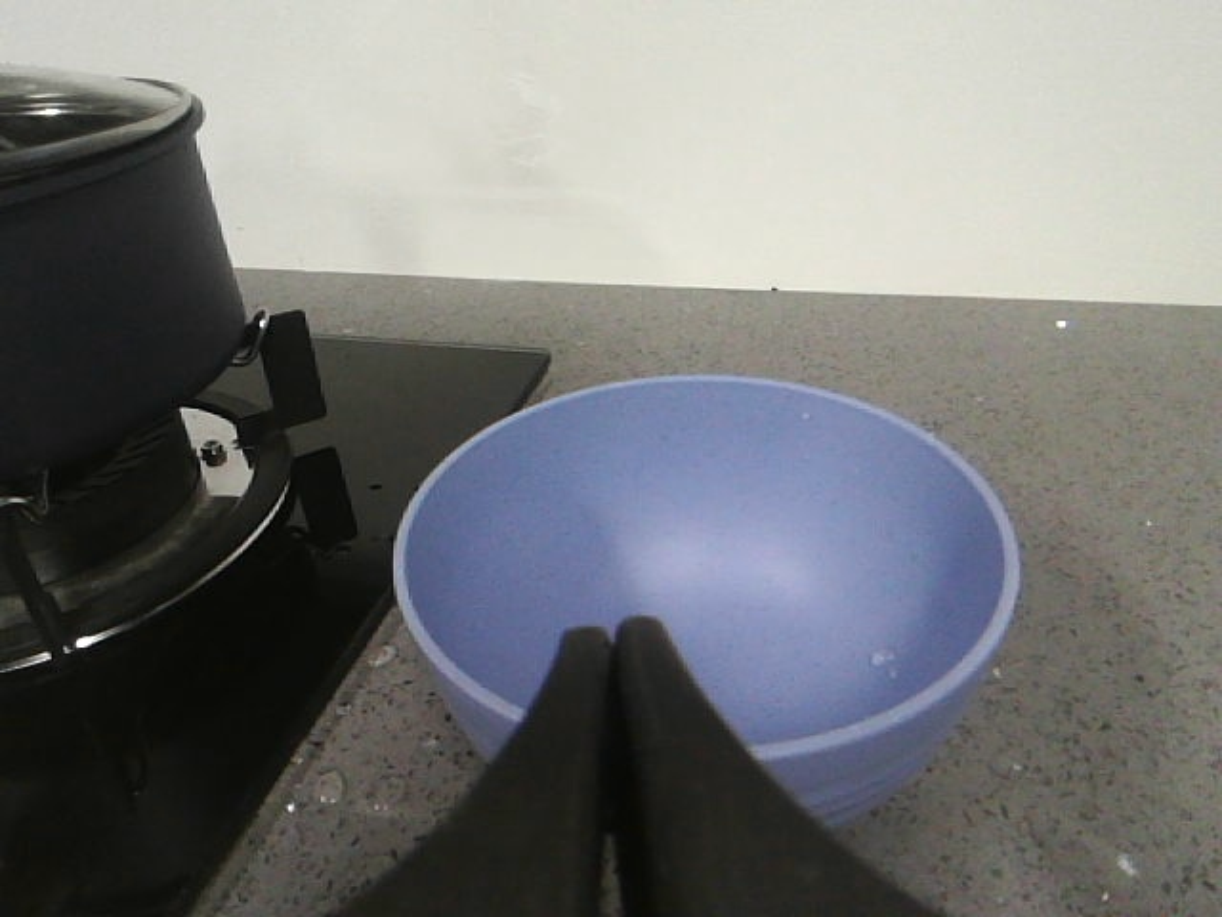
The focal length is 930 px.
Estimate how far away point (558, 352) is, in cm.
48.3
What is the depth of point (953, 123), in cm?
48.5
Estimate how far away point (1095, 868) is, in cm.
22.4
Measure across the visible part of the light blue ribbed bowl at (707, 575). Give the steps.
Actual size ≈ 14.0 cm
Opposite edges: (399, 525), (1003, 640)
Size in the image = √((1003 - 399)² + (640 - 525)²) = 615 px
